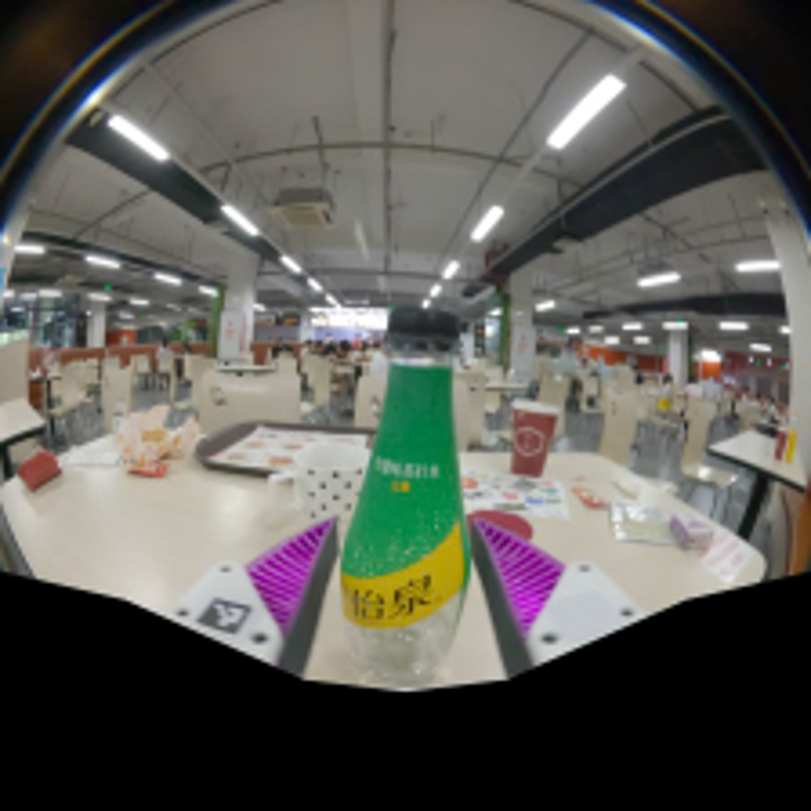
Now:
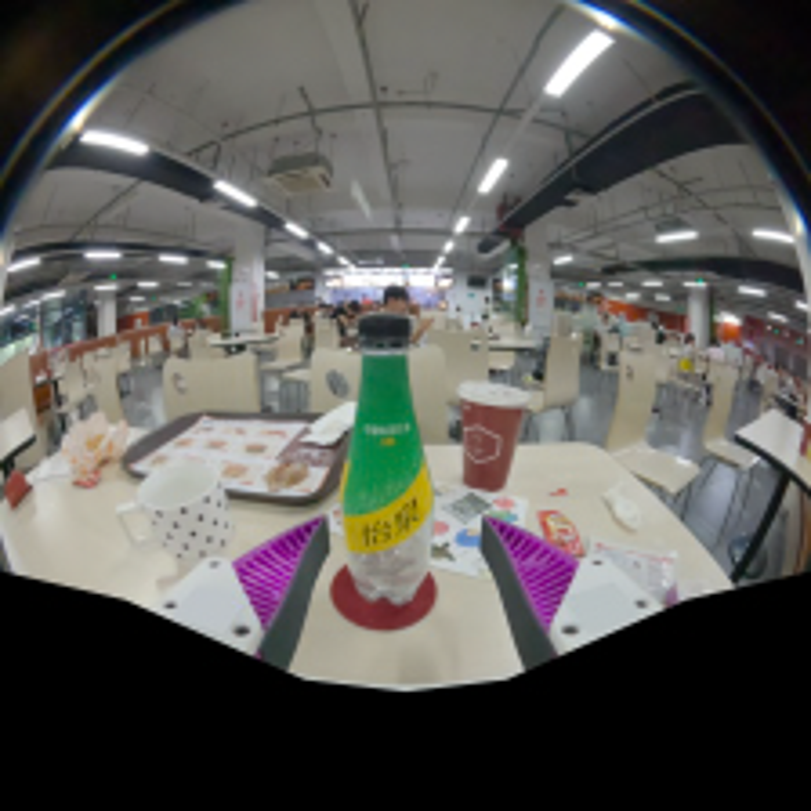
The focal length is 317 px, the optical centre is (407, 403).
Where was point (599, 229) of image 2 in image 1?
[582, 276]
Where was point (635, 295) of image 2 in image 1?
[614, 339]
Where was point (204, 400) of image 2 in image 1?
[247, 413]
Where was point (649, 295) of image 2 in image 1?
[629, 338]
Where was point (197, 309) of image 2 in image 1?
[183, 334]
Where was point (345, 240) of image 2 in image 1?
[334, 279]
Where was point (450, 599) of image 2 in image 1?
[542, 529]
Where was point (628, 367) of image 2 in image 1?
[613, 404]
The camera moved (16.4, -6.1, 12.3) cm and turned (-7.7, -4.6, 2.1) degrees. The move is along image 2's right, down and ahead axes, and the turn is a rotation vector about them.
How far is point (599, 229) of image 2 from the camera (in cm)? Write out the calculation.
Match in image 1: (582, 276)
Lens distortion: too large to triangulate
Depth by eye ≈ 502.2 cm
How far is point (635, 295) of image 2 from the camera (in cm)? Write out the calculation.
Match in image 1: (614, 339)
Lens distortion: too large to triangulate
Depth by eye ≈ 576.0 cm
